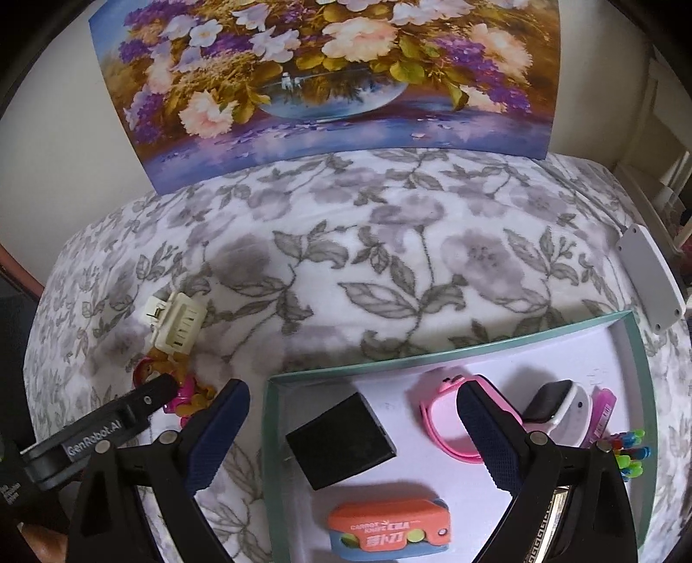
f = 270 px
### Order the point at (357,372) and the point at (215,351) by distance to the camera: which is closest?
point at (357,372)

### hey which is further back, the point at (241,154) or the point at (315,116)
point at (241,154)

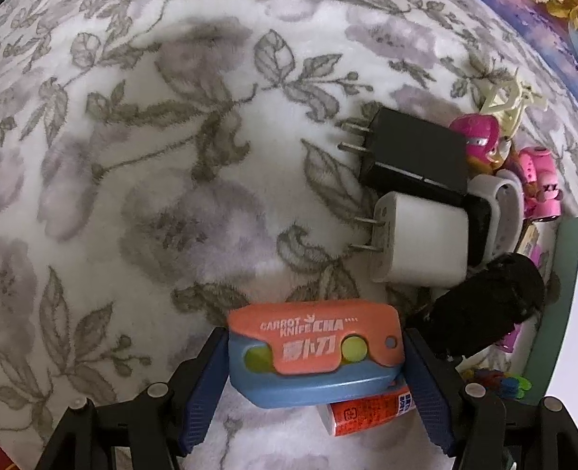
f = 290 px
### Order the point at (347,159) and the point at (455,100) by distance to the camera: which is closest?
point at (347,159)

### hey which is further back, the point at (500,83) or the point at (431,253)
point at (500,83)

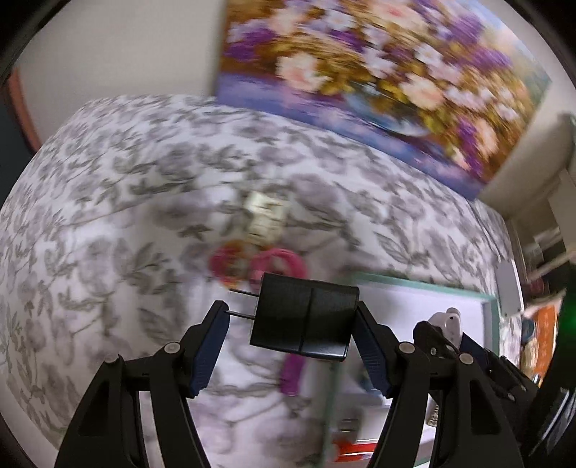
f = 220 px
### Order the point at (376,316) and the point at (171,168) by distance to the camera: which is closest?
point at (376,316)

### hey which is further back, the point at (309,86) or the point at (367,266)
point at (309,86)

